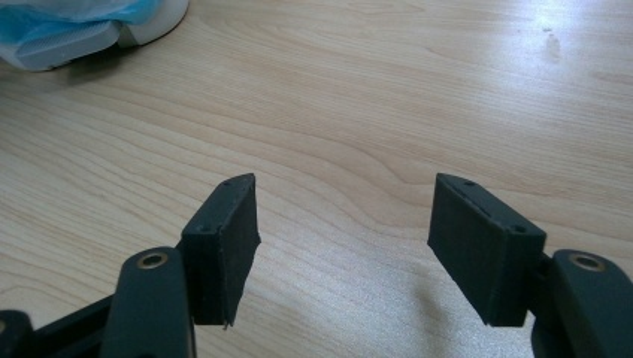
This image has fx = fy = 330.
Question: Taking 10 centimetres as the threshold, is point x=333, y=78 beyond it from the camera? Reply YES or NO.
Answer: YES

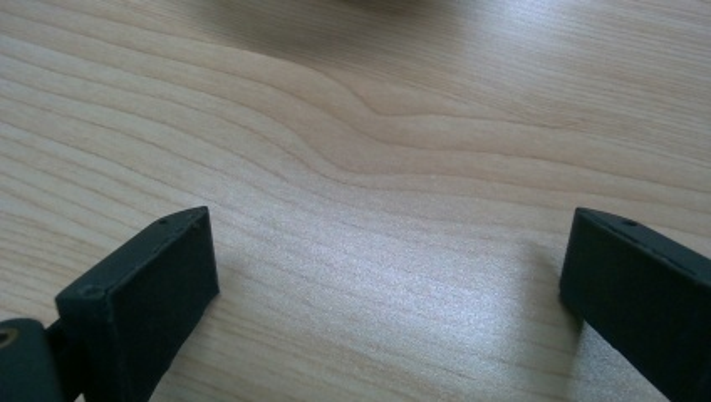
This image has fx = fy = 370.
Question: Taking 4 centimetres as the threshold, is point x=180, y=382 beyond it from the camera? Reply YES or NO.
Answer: YES

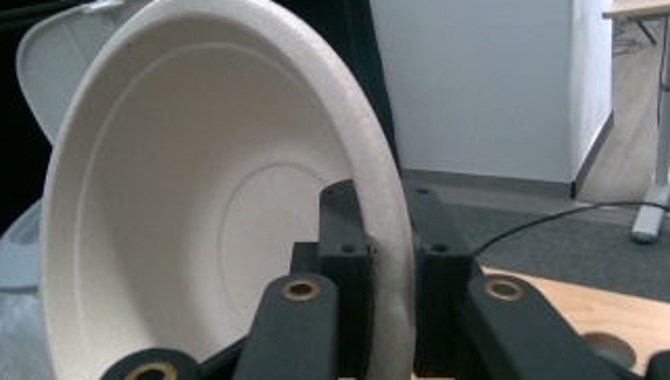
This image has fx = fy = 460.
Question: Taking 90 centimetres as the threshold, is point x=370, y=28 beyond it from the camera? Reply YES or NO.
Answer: YES

